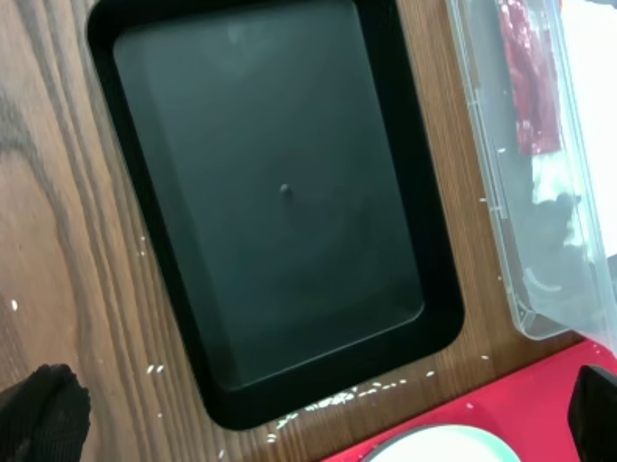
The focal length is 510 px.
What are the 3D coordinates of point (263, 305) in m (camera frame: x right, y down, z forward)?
(-0.031, 0.051, 0.356)

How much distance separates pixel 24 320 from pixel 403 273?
10.08 inches

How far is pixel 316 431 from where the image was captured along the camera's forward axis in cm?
38.0

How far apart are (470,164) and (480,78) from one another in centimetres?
6.6

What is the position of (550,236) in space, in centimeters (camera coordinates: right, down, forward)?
(19.6, 0.4, 40.2)

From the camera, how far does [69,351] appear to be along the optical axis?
32.8 cm

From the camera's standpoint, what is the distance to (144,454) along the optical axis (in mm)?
348

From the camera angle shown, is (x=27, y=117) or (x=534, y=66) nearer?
(x=27, y=117)

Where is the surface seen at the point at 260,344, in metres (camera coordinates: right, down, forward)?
(-0.033, 0.079, 0.359)

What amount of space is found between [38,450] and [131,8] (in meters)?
0.274

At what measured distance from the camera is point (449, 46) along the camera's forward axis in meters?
0.374

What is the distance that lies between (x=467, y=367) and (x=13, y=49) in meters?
0.390

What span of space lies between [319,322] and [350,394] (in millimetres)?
63

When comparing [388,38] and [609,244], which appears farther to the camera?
[609,244]

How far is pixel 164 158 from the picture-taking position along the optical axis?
0.329 m

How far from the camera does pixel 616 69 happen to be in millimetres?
396

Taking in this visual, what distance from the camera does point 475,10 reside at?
14.69 inches

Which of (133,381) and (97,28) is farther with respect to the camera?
(133,381)

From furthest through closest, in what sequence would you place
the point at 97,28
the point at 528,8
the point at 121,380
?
the point at 528,8
the point at 121,380
the point at 97,28

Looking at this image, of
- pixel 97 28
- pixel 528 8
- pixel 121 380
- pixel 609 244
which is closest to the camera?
pixel 97 28

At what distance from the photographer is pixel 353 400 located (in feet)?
1.262

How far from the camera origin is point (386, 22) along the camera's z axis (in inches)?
13.43

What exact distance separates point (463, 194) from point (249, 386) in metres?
0.215
